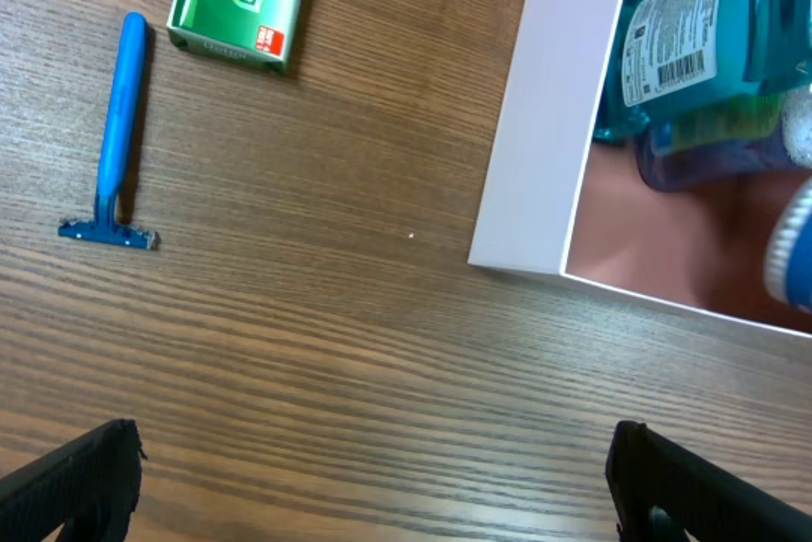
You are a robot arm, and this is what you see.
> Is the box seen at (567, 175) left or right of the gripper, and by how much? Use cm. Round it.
right 9 centimetres
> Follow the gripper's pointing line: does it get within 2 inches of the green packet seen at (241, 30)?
no
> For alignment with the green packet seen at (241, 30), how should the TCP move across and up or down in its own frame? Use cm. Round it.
left 6 centimetres and up 7 centimetres
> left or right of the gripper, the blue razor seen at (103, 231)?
left
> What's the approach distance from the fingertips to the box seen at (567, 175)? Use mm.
143 millimetres
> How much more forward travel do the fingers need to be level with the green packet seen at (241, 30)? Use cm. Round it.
19 centimetres
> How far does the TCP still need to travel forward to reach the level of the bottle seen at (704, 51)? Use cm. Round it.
17 centimetres
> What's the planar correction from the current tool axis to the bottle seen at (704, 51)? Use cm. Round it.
right 15 centimetres and up 7 centimetres
